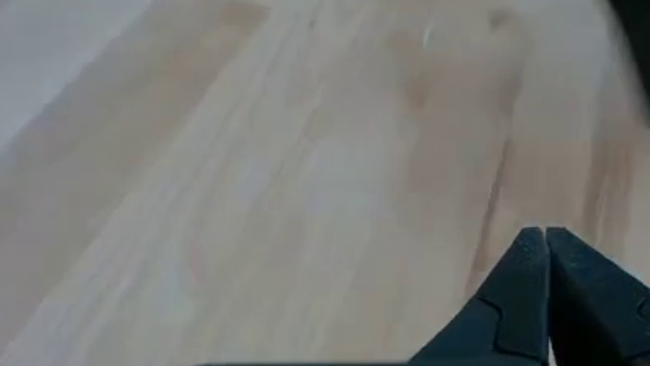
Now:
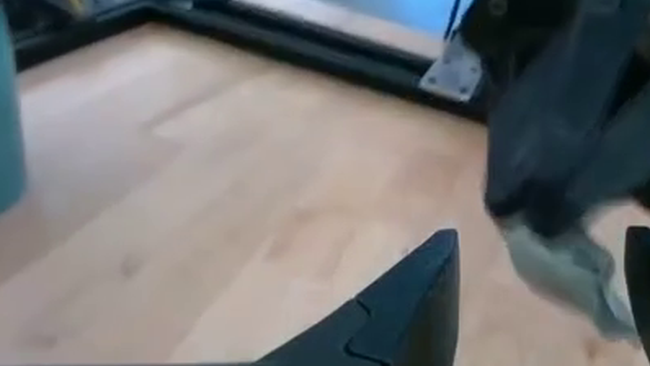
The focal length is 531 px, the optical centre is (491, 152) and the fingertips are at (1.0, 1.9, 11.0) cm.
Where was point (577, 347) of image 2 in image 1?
[482, 19]
